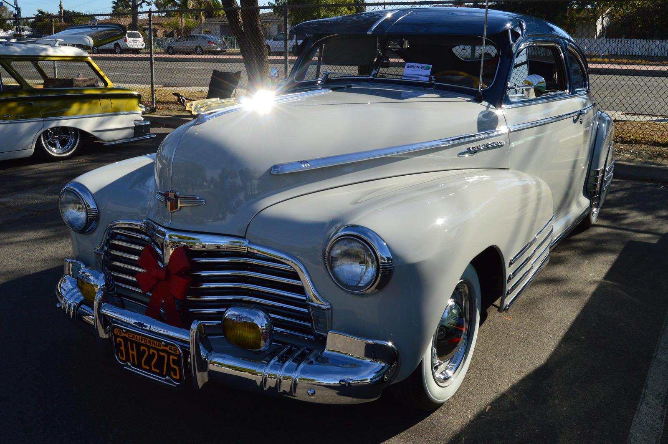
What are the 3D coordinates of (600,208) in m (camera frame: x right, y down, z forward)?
(2.68, -0.13, 5.53)

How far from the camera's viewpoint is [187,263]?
2240 mm

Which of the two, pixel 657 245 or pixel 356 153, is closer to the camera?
pixel 356 153

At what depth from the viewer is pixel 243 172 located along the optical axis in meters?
2.31

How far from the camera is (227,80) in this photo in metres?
8.59

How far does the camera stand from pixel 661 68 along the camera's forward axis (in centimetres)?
1419

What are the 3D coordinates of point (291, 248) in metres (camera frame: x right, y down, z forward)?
(-0.16, 0.10, 2.11)

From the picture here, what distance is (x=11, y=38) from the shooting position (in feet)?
25.5

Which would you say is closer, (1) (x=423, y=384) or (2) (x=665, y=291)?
(1) (x=423, y=384)

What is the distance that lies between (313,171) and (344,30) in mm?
1633

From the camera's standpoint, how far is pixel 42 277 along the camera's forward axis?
12.4 ft

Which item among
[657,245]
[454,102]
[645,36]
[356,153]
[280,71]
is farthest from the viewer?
[645,36]

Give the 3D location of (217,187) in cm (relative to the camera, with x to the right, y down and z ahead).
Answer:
(-49, -15, 232)

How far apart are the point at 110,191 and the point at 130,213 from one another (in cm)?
25

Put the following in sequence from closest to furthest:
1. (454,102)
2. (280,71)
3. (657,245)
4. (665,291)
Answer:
1. (454,102)
2. (665,291)
3. (657,245)
4. (280,71)

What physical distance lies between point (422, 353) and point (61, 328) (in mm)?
2176

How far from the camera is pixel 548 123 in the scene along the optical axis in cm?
349

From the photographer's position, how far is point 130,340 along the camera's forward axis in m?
2.22

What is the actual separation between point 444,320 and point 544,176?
1.52m

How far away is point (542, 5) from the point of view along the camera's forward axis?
2219 cm

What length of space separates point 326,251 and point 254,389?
1.85 feet

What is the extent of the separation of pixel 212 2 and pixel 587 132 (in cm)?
5693

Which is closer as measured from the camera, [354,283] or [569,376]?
[354,283]
